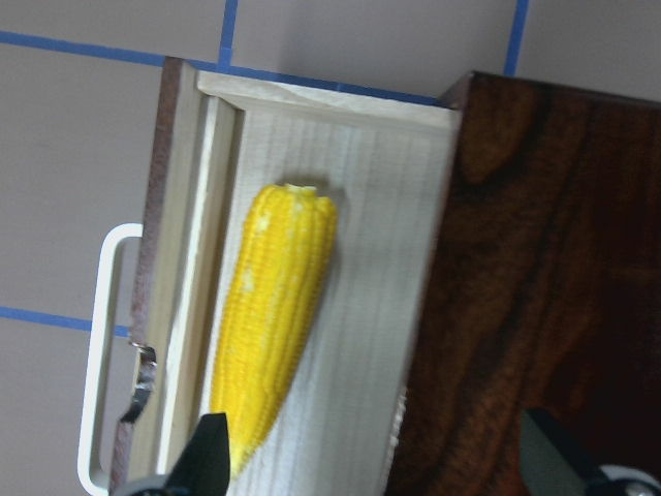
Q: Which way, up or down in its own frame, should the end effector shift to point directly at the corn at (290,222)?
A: Up.
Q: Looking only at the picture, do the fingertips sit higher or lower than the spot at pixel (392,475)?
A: Higher.
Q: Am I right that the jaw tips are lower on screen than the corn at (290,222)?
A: Yes.
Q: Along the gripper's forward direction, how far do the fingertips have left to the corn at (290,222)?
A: 130 mm.
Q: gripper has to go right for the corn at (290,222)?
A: No.
